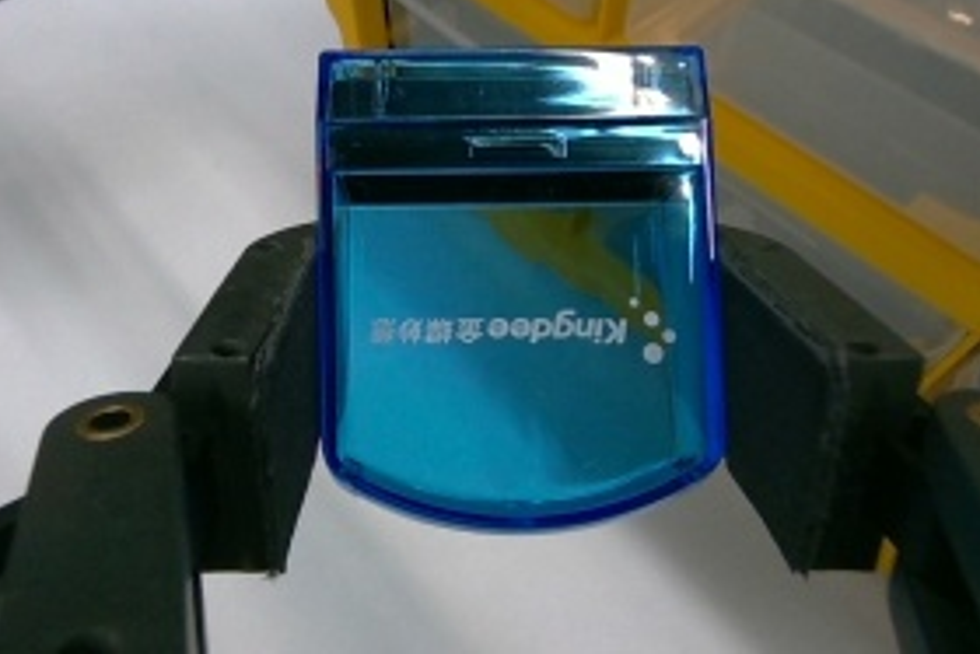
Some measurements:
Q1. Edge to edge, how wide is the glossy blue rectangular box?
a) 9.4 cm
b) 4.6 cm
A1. b) 4.6 cm

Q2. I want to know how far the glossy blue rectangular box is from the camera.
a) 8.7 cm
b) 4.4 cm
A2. a) 8.7 cm

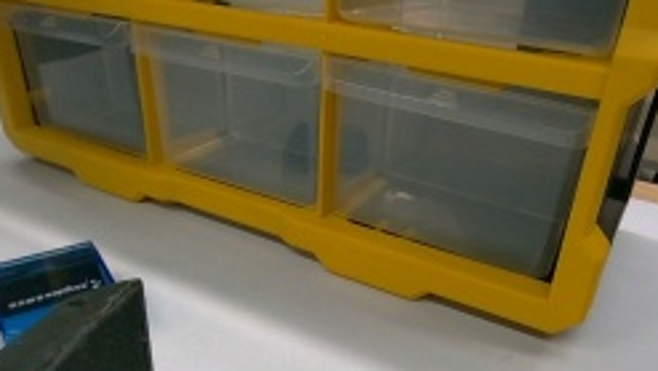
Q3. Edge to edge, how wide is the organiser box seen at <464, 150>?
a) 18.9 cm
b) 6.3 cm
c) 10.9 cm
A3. c) 10.9 cm

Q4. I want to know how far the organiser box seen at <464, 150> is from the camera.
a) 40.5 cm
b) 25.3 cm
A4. b) 25.3 cm

